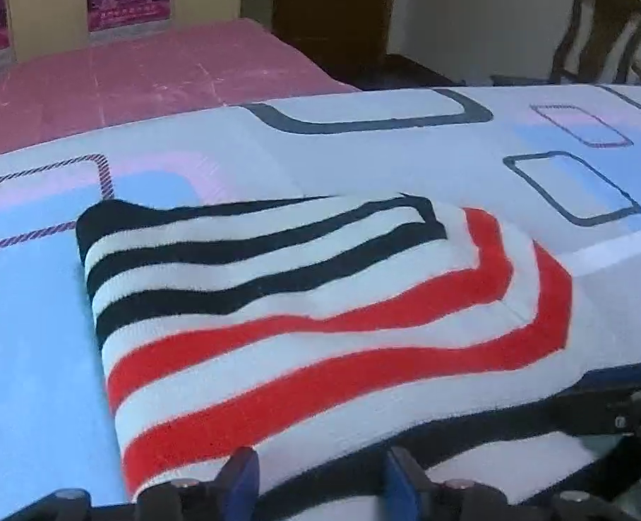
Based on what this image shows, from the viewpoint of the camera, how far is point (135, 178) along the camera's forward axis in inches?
14.24

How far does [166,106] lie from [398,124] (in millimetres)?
802

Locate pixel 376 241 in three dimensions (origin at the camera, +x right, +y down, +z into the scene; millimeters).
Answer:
(28, -10, 261)

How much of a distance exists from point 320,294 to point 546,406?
11.0 centimetres

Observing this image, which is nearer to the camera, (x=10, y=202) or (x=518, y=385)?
(x=518, y=385)

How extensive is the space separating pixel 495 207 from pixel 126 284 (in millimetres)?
259

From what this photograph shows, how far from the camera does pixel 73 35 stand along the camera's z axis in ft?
6.665

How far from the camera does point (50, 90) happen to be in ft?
4.100

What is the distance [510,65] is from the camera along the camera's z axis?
2.586 metres

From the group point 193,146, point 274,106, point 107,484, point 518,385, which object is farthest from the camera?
point 274,106

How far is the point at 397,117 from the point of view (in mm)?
487

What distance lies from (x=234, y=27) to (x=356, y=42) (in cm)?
160.0

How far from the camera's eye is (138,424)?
0.173 m

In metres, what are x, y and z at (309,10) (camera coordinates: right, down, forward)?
(-0.069, -1.506, 2.916)

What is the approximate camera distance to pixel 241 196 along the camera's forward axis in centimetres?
34.6

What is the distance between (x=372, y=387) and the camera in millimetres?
188

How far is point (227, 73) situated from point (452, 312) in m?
1.253

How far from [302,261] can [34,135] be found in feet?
3.310

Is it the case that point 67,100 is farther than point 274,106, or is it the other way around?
point 67,100

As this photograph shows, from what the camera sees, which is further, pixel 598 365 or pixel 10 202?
pixel 10 202

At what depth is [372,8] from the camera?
10.203 feet

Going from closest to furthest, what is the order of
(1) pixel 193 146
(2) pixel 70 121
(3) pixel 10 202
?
(3) pixel 10 202 < (1) pixel 193 146 < (2) pixel 70 121

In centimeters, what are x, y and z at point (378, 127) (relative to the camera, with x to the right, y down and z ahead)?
(5.1, -11.9, 45.9)
